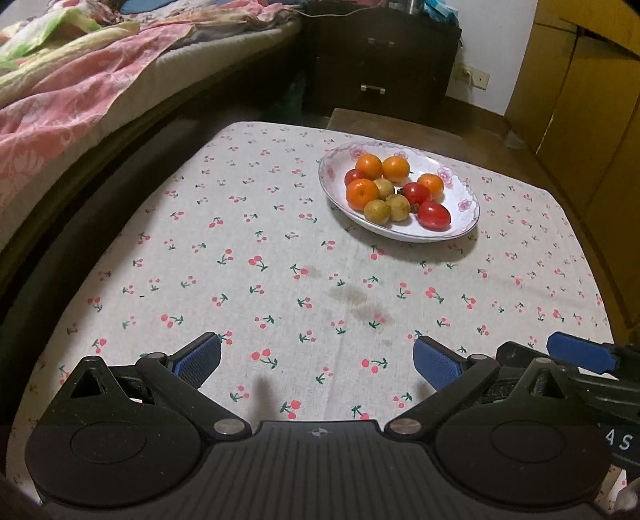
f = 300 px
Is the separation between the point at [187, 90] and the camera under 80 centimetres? yes
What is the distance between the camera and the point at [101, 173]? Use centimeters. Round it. 24 centimetres
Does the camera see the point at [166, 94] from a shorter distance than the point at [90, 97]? no
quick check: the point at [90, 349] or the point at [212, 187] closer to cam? the point at [90, 349]
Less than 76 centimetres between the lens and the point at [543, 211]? yes
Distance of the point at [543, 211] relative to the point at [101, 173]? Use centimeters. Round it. 60 centimetres
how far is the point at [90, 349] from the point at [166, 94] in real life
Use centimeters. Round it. 32 centimetres
